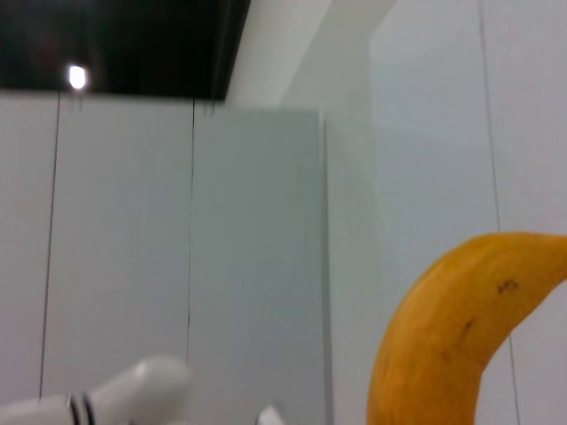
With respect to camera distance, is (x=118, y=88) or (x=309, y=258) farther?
(x=118, y=88)

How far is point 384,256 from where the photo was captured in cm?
104.5

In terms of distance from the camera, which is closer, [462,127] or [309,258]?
[462,127]

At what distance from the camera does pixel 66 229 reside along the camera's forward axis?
4.905 ft

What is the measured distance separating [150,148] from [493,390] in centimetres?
115.7

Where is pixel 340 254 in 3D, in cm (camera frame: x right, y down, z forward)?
(13.1, 10.2, 136.7)

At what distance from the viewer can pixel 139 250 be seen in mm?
1495

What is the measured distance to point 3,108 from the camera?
60.76 inches

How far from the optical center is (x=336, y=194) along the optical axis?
142.6cm

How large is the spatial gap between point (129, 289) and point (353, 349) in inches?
25.02

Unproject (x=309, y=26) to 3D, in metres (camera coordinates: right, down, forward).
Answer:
(0.064, -0.596, 1.702)

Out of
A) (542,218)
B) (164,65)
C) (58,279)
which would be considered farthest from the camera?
(164,65)

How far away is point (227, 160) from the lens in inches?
61.13

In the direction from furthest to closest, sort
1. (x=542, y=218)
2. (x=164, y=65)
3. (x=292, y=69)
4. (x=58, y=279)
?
(x=164, y=65) → (x=292, y=69) → (x=58, y=279) → (x=542, y=218)

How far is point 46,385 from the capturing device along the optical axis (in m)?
1.412

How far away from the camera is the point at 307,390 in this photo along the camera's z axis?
1.429m

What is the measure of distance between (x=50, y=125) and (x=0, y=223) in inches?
12.10

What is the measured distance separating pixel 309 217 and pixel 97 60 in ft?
10.830

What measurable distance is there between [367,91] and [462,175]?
1.507 feet

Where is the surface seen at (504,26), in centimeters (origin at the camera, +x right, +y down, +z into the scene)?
(28.5, -25.0, 71.8)

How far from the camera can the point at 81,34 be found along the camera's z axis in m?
4.147

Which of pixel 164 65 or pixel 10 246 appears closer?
pixel 10 246

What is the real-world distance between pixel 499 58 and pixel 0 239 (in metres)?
1.336
